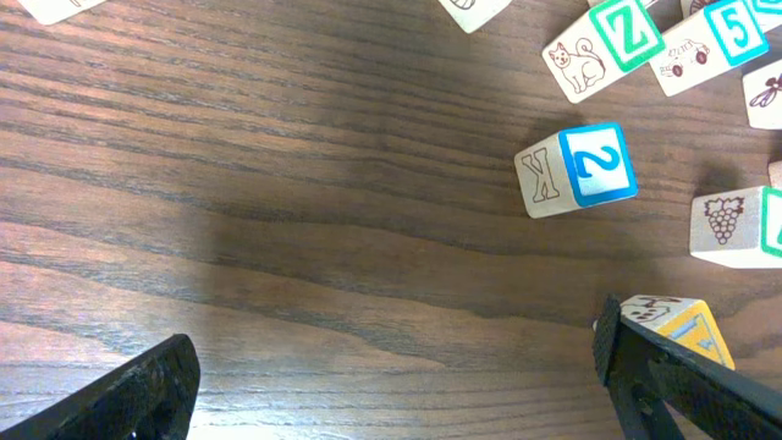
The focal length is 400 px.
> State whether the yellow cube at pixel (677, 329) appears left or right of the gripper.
right
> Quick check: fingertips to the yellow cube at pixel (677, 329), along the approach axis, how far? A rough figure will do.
2 in
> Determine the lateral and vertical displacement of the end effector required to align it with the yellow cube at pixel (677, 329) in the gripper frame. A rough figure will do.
right by 4 in / down by 1 in
